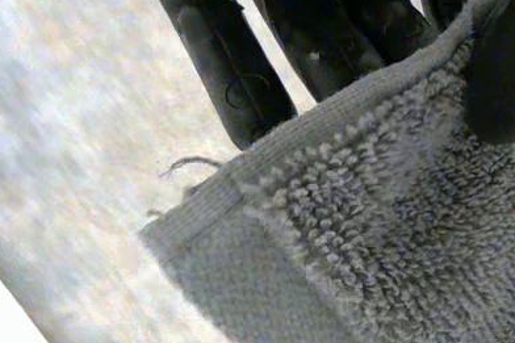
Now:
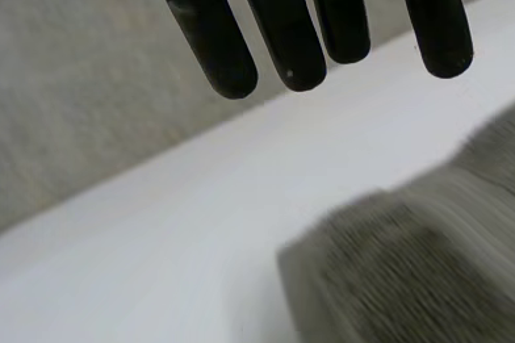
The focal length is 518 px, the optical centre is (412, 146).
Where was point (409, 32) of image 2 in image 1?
hidden
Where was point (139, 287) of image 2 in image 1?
out of view
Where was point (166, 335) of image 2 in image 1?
out of view
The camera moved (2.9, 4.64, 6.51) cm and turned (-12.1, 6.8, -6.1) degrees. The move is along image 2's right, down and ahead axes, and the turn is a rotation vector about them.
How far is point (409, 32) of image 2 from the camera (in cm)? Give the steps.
In image 1: hidden, so can't triangulate
Estimated depth ≈ 65.7 cm
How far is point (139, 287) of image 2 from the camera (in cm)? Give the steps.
In image 1: out of view, so can't triangulate
Estimated depth ≈ 35.4 cm
